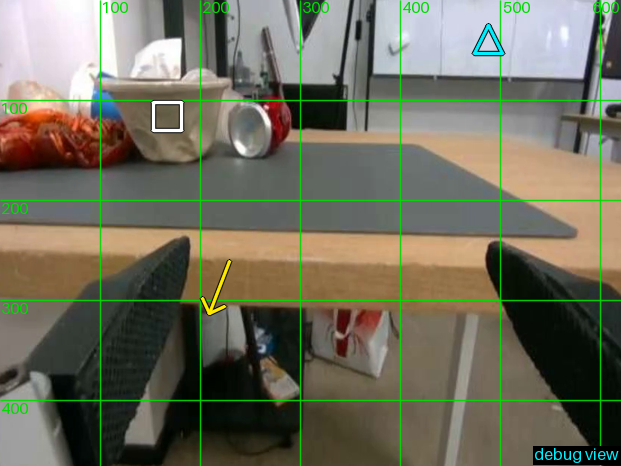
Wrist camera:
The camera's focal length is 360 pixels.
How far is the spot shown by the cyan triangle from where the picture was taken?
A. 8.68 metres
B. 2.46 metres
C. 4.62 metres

B

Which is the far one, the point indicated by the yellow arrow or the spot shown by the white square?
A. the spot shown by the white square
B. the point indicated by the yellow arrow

B

